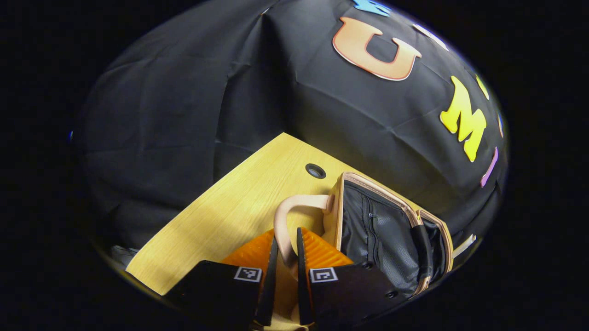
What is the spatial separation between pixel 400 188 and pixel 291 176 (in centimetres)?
43.1

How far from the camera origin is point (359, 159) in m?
0.41

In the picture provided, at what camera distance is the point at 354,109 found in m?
0.34

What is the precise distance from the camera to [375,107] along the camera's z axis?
1.050ft

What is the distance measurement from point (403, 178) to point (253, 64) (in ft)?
2.05

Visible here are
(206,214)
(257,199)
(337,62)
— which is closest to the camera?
(206,214)

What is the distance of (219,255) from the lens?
0.11m

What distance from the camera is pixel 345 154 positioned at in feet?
1.36

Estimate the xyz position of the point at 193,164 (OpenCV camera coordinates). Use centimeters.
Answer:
(-29.3, -0.9, 35.0)

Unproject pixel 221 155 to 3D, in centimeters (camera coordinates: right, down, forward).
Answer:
(-23.5, -4.2, 43.0)

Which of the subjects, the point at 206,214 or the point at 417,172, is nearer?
the point at 206,214

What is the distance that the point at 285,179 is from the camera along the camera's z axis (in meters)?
0.26

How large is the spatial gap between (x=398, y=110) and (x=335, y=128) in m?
0.20

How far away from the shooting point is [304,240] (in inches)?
4.40

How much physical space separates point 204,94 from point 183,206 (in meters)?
0.41

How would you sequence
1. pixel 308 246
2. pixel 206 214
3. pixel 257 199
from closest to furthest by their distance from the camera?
pixel 308 246 → pixel 206 214 → pixel 257 199

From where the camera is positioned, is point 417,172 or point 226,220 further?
point 417,172

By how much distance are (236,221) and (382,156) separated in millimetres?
425

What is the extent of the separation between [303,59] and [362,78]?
16.7cm

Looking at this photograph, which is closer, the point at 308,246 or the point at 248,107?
the point at 308,246

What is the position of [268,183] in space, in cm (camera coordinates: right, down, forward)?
(-4.1, 3.0, 23.2)

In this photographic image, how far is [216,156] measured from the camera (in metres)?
0.42

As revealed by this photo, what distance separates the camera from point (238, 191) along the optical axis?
0.634 ft
